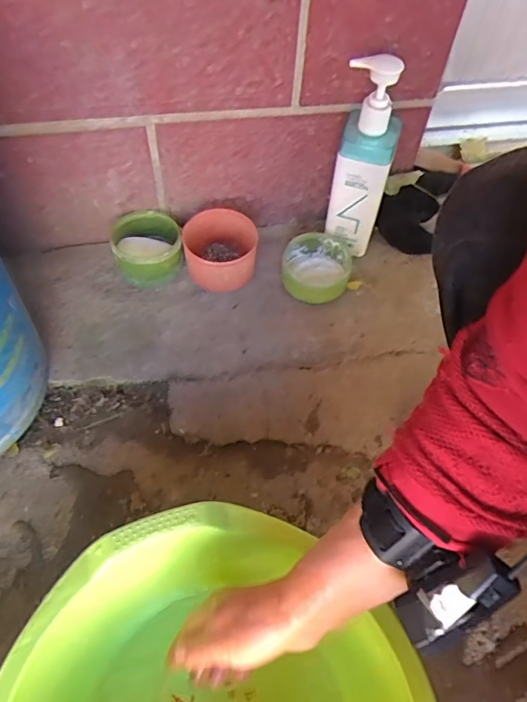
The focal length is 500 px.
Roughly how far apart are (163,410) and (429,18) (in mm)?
594

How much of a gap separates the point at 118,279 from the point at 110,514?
0.35m

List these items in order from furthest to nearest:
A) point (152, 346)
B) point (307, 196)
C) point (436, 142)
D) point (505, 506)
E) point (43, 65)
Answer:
point (436, 142) > point (307, 196) > point (152, 346) > point (43, 65) > point (505, 506)

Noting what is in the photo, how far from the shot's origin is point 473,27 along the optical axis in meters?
0.79

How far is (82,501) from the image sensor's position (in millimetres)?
606

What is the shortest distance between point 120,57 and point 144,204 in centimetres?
21.5

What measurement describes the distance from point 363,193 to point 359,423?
315 millimetres

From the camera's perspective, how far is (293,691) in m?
0.49

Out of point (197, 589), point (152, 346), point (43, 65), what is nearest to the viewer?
point (197, 589)

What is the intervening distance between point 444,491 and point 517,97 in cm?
90.1

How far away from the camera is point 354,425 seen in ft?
2.17

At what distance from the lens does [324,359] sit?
703 mm

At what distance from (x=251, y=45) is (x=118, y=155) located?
228mm

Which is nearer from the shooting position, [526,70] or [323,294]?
[323,294]

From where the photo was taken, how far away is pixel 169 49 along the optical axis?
595 mm

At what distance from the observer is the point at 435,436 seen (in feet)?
1.01

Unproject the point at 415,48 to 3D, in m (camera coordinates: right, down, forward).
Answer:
(0.194, -0.385, 0.642)

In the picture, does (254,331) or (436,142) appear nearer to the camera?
(254,331)

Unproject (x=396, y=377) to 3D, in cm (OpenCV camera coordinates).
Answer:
(18.4, 3.7, 69.8)

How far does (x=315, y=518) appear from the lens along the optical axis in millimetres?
600

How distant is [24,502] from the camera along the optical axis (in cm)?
60.5

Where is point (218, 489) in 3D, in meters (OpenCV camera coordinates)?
(-0.056, 0.172, 0.627)

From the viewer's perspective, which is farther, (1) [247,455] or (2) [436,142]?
(2) [436,142]
